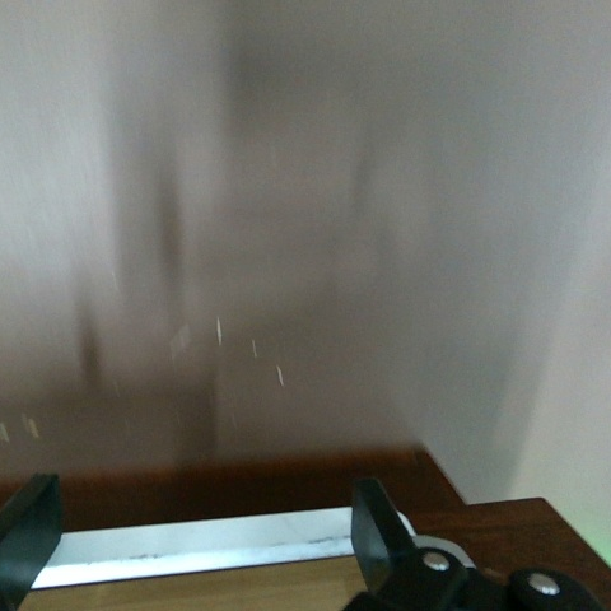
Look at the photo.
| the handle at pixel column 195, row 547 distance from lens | 0.179 m |
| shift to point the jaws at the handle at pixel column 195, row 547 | 0.005 m to the left, then 0.025 m down |
